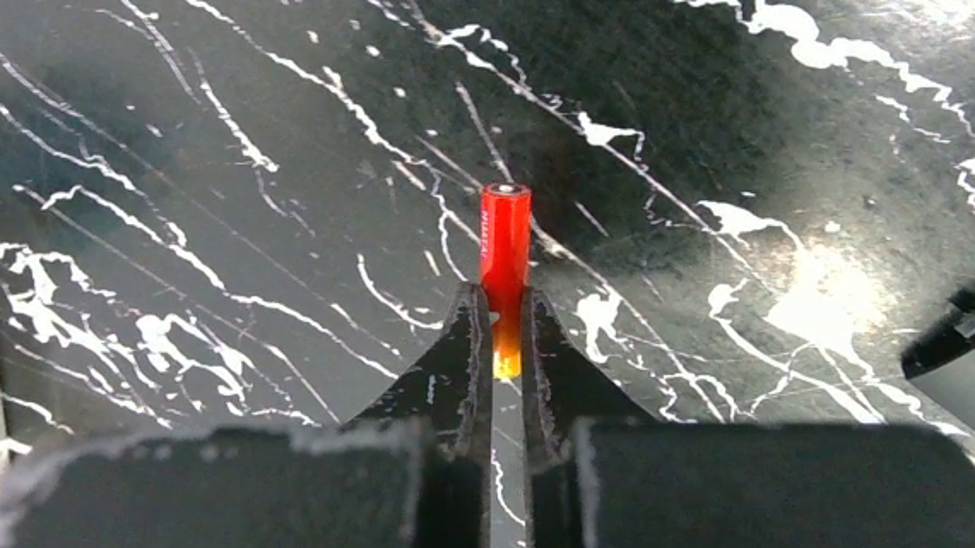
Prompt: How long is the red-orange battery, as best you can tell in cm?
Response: 4.3

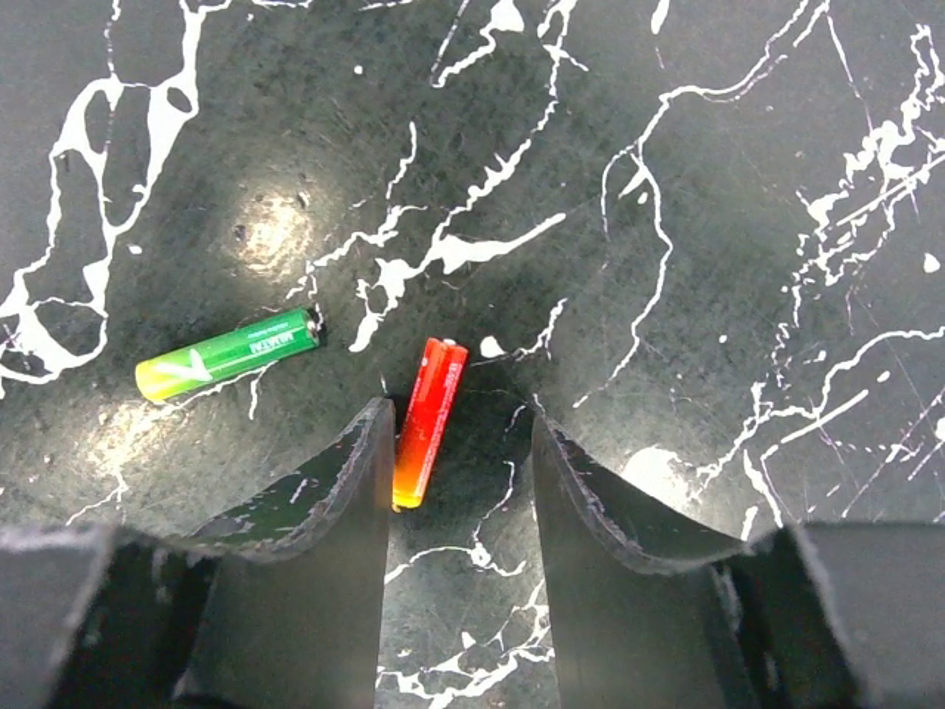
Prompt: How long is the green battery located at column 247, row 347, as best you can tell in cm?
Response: 4.4

